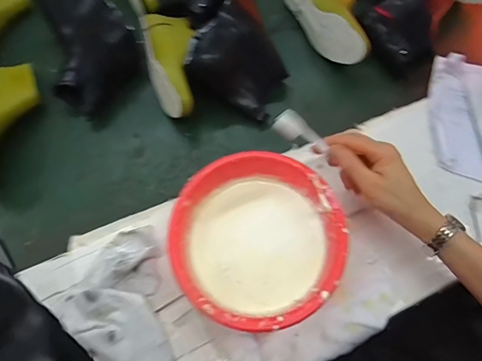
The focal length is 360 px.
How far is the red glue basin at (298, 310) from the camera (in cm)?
42.2
